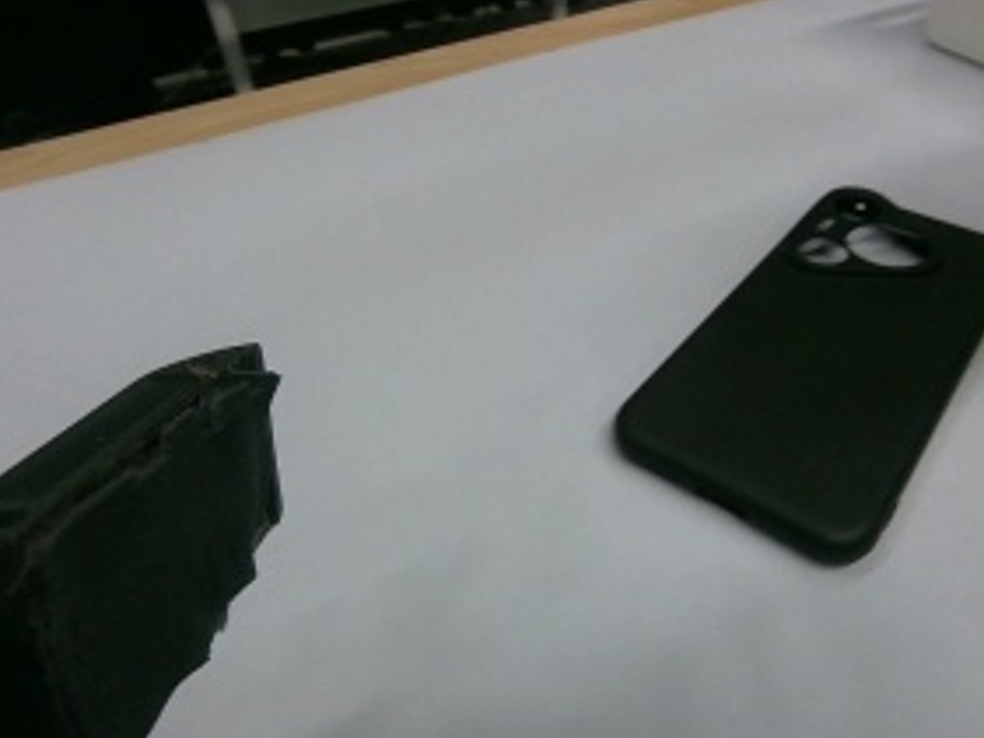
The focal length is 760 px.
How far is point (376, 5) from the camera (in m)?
1.64
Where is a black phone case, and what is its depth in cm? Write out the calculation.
Location: (782, 417)
Edges: (723, 305), (938, 415)
Size in pixels = √((938 - 723)² + (415 - 305)²) = 242 px
True size ≈ 7.3 cm
Distance from the camera = focal length × true size / size in pixels = 760 × 7.3 / 242 = 22.9 cm
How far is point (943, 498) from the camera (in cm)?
20.5
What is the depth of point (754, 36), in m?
0.46
